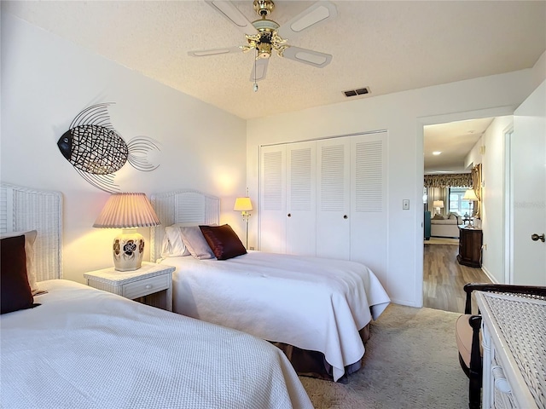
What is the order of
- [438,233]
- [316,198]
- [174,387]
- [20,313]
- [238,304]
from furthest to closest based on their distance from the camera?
[438,233] > [316,198] > [238,304] > [20,313] > [174,387]

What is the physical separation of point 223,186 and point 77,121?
196 centimetres

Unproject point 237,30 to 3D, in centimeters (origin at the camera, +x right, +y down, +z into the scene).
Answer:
(-27, -132, 209)

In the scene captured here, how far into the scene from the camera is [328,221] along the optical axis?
3838 mm

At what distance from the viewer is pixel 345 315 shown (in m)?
1.89

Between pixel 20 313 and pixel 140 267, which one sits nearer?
pixel 20 313

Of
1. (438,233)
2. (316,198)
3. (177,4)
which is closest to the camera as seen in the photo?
(177,4)

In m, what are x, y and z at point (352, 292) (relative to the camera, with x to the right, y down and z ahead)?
(0.62, 0.68, 2.14)

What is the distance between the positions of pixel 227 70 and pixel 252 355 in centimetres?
256

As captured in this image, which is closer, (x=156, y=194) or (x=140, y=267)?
(x=140, y=267)

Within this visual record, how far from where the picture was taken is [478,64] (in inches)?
103

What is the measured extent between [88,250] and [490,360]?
9.05 ft

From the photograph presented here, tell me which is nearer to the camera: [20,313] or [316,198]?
[20,313]

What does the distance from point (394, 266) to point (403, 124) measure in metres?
1.70

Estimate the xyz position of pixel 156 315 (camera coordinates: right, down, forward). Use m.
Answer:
(-0.58, 0.55, 1.38)

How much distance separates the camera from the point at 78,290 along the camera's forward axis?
1.77 m

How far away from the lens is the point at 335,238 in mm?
3775

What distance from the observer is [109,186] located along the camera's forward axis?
2559mm

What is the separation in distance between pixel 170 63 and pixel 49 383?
258 centimetres

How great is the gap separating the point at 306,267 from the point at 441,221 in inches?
350

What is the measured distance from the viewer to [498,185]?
3.88m

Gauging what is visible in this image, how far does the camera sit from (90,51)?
2391mm

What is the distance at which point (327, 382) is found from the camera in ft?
6.16
